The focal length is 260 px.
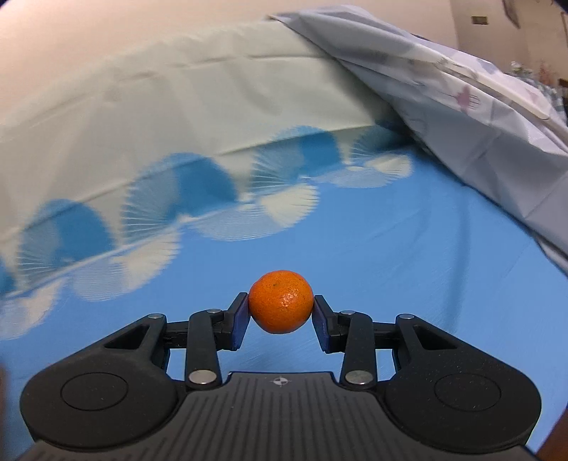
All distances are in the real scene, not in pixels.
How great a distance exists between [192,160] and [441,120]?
0.586 metres

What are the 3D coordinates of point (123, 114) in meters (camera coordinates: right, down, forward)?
(-0.328, -0.256, 0.436)

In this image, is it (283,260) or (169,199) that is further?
(169,199)

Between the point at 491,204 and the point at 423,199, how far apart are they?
160 mm

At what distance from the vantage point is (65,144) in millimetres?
392

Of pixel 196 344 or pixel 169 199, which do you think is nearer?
pixel 196 344

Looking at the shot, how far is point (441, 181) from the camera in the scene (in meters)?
0.524

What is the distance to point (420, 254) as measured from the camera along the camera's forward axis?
0.354 metres

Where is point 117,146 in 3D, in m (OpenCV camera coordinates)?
(-0.339, -0.189, 0.450)

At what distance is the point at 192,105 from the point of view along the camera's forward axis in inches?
19.38

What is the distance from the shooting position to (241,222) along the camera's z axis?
0.515 metres

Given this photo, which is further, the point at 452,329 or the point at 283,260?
the point at 283,260

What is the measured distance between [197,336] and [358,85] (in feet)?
2.456

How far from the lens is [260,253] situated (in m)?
0.426

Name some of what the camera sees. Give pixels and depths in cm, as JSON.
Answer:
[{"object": "mandarin", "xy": [280, 301], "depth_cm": 12.4}]

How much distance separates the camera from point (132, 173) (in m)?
0.478

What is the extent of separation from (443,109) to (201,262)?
2.007ft

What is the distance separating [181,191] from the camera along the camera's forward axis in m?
0.529
